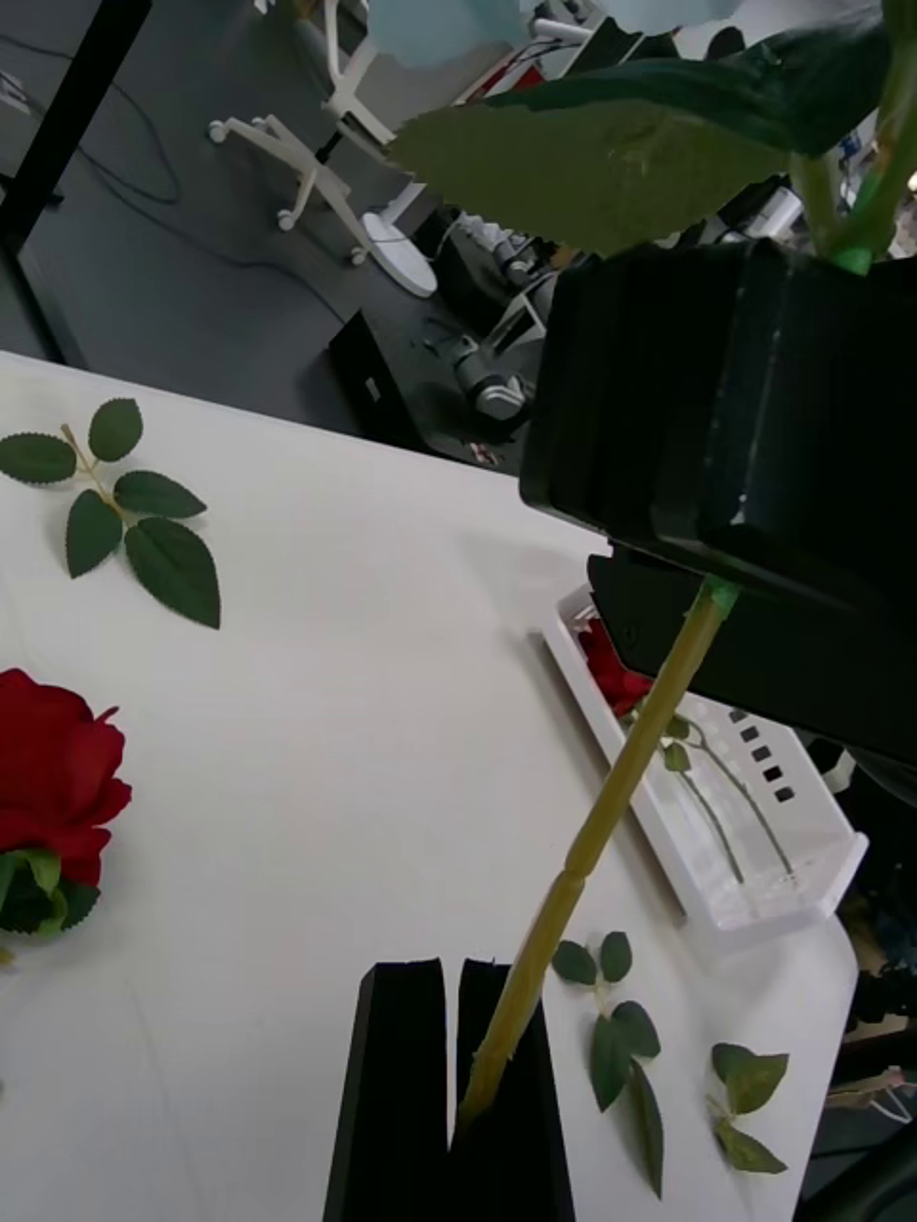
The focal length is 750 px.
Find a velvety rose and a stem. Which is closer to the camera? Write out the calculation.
Velvety rose: pixel (58, 778), depth ≈ 27.6 cm
Stem: pixel (686, 778), depth ≈ 79.8 cm
Depths: 27.6 < 79.8
Answer: velvety rose
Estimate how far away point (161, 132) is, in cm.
256.9
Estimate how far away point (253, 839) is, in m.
0.395
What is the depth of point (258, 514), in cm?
54.3
